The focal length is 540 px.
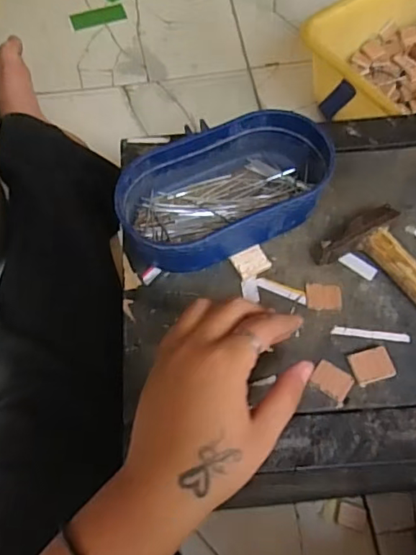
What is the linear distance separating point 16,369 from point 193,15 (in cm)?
63.8

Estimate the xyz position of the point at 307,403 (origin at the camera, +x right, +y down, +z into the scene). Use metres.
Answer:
(0.062, 0.078, 0.343)

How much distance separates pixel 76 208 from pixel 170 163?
20.3 centimetres

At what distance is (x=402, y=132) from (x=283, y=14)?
0.480m

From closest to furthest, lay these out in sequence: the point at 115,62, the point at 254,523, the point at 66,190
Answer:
the point at 254,523 → the point at 66,190 → the point at 115,62

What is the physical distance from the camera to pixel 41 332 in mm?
483

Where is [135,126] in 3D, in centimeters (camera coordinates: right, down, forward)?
(-9.9, -20.6, 71.9)

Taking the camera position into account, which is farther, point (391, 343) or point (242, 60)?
point (242, 60)

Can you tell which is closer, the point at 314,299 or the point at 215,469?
the point at 215,469

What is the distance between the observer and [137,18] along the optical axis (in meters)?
0.830

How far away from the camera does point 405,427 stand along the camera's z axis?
33.9 cm

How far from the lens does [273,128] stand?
40.4 centimetres

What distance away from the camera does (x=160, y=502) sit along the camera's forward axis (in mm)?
261

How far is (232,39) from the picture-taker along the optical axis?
80.3 cm

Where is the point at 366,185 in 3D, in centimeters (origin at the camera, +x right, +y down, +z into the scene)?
(12.3, -7.2, 42.5)

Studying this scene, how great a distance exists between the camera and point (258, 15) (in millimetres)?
827

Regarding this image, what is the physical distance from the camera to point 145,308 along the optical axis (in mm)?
375

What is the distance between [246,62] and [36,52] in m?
0.314

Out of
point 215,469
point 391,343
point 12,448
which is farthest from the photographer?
point 12,448

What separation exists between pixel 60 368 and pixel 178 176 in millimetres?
193

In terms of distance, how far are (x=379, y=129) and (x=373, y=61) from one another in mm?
306

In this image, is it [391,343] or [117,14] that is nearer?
[391,343]

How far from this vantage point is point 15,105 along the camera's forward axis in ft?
2.058
